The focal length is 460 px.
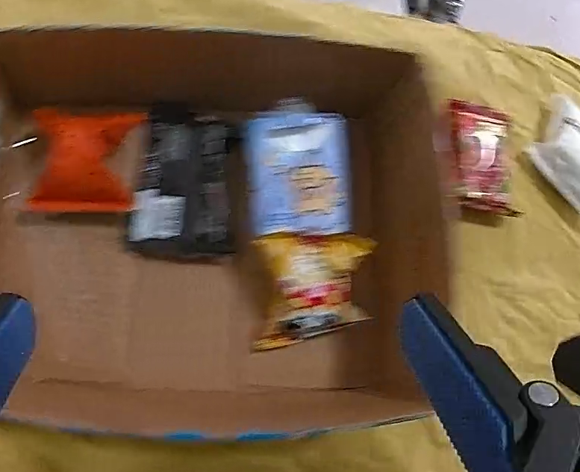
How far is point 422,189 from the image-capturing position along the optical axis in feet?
1.066

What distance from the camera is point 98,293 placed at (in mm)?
344

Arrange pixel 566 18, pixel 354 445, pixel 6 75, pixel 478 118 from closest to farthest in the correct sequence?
pixel 6 75 → pixel 354 445 → pixel 478 118 → pixel 566 18

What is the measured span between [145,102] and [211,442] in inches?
11.59

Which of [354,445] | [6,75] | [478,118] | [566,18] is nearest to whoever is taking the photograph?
[6,75]

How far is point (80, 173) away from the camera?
1.001 feet

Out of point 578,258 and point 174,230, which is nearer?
point 174,230

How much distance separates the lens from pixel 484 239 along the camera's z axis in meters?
0.440

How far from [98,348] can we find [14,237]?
11.7 centimetres

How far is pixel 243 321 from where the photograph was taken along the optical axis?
36.7 centimetres

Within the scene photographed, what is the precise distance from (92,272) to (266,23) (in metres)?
0.281

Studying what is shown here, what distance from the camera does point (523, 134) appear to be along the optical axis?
1.562 feet

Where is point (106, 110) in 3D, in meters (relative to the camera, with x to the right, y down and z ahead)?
(-0.159, -0.108, 0.365)

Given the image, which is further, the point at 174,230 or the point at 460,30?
the point at 460,30

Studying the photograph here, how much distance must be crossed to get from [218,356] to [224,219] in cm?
11.0

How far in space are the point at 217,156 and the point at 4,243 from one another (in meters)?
0.194

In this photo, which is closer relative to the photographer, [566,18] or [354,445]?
[354,445]

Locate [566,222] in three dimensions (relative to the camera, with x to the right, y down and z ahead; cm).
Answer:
(32.6, -0.3, 46.8)

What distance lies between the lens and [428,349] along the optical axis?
0.354 feet

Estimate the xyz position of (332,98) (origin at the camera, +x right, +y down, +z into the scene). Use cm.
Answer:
(3.8, -11.6, 37.9)

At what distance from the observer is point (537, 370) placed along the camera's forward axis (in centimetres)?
42.7

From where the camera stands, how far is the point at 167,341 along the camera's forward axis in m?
0.351

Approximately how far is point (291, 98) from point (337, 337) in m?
0.206
